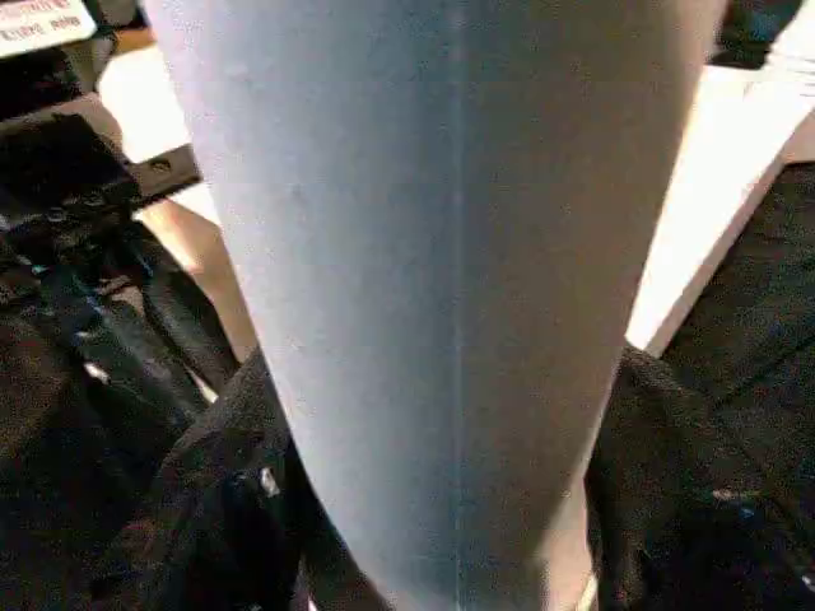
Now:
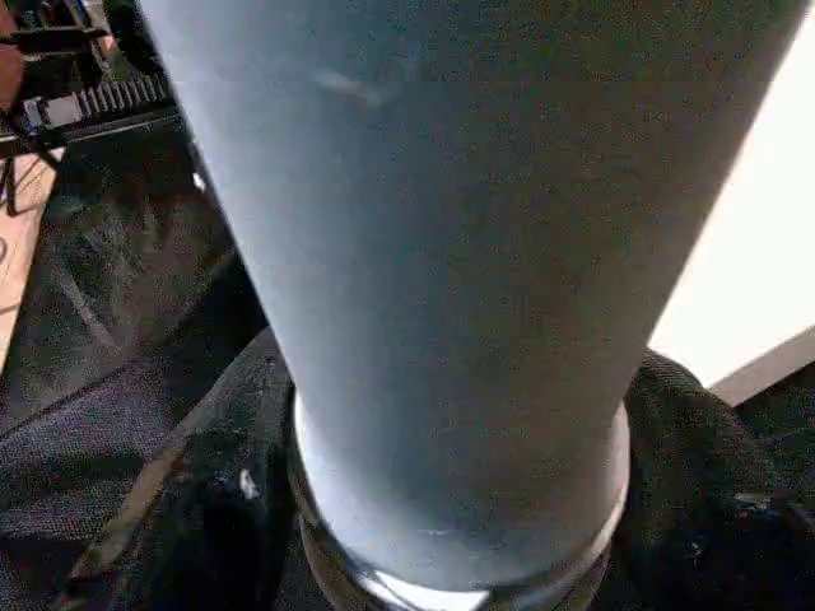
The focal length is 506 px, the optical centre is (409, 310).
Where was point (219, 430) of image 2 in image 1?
on the gripper
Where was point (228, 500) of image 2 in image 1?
on the gripper
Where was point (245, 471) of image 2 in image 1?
on the gripper
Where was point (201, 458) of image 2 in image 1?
on the gripper
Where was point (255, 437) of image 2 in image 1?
on the gripper
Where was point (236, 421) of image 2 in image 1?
on the gripper
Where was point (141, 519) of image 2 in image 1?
on the gripper
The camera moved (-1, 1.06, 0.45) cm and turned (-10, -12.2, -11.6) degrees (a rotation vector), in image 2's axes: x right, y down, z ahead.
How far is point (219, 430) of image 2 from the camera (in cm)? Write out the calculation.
In image 1: it moves with the camera, so can't triangulate
Depth: about 7.5 cm
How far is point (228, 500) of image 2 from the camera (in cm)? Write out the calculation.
In image 1: it moves with the camera, so can't triangulate
Depth: about 6.8 cm
